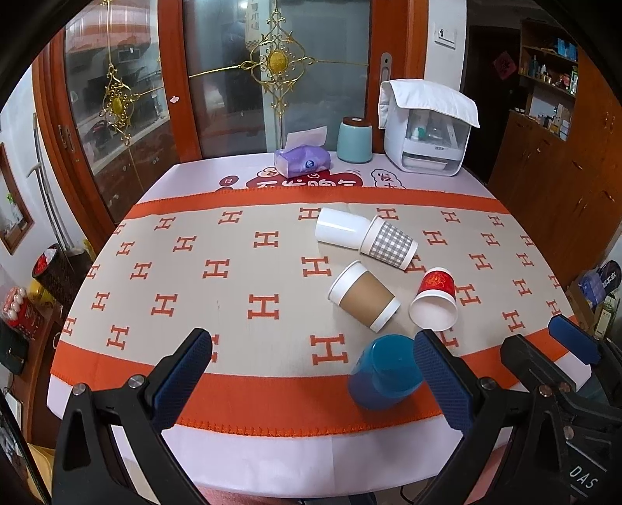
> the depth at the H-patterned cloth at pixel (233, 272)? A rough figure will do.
approx. 39 centimeters
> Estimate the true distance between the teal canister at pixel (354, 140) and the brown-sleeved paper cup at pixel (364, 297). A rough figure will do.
approx. 54 centimeters
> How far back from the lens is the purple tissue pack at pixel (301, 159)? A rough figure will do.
approx. 59 centimeters
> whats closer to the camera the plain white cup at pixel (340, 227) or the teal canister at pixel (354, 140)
the plain white cup
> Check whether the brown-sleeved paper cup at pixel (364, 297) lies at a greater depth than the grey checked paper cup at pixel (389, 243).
no
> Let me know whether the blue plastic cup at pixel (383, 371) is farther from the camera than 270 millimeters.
no
